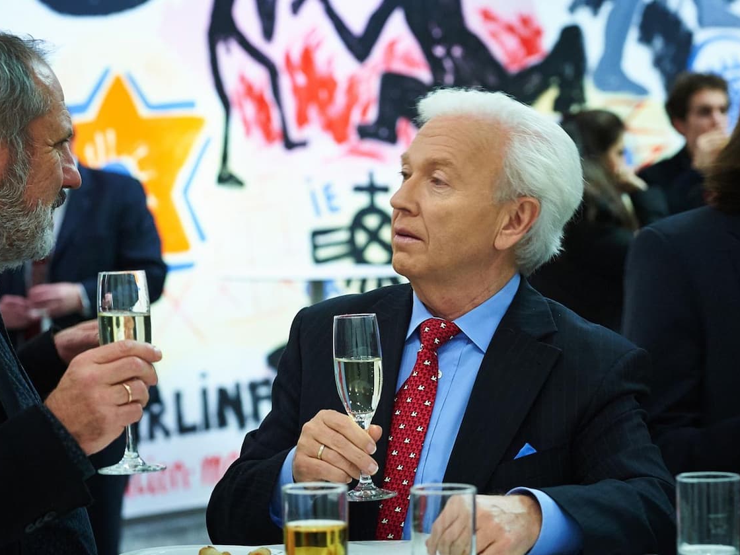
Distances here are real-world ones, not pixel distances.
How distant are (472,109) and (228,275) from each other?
131 inches

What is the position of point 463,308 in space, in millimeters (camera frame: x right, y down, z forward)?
(203, 68, 2493)

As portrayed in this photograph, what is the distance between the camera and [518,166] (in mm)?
2472

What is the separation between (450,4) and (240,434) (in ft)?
8.46

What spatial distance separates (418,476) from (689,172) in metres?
3.12

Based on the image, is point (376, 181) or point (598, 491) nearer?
point (598, 491)

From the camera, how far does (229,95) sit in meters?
5.68

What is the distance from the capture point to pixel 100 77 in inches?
212

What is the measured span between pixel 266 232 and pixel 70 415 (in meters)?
3.90

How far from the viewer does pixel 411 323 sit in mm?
2497

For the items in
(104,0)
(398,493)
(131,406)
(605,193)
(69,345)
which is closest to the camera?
(131,406)

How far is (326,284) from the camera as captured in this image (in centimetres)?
598

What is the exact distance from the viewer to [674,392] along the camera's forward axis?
259 cm

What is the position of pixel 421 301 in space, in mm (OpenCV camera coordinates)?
(112, 53, 2507)

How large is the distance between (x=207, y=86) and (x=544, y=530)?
4.02m

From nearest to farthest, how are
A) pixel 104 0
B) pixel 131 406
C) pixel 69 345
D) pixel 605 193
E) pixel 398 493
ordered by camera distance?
pixel 131 406 → pixel 398 493 → pixel 69 345 → pixel 605 193 → pixel 104 0

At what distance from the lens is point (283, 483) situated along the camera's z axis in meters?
2.19

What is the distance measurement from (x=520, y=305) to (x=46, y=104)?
41.8 inches

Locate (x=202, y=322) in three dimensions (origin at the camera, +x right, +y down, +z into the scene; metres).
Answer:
(-0.82, 0.22, 5.62)

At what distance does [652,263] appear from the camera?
2.64 metres

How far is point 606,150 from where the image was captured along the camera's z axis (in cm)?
448

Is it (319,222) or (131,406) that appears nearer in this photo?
(131,406)

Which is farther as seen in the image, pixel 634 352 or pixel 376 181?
pixel 376 181
